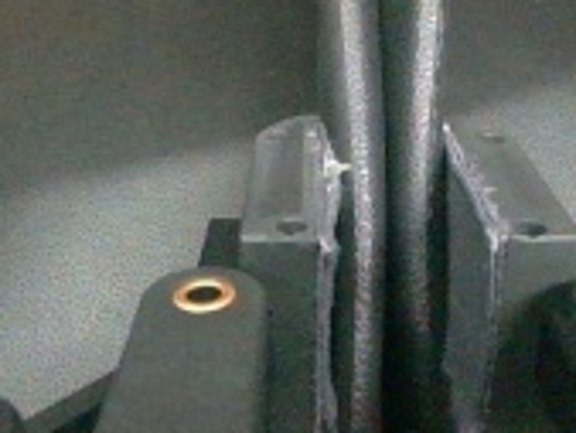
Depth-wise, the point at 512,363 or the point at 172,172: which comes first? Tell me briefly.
Pretty sure it's the point at 512,363.
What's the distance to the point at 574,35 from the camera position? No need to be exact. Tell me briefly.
Its depth is about 15 centimetres.
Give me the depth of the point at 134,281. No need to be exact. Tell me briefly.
Approximately 12 centimetres.
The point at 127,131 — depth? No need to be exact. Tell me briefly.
It's 14 centimetres away.
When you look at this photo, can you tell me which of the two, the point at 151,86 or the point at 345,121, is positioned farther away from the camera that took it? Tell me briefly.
The point at 151,86, by depth.
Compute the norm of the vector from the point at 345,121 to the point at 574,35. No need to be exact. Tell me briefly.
It's about 8 centimetres.
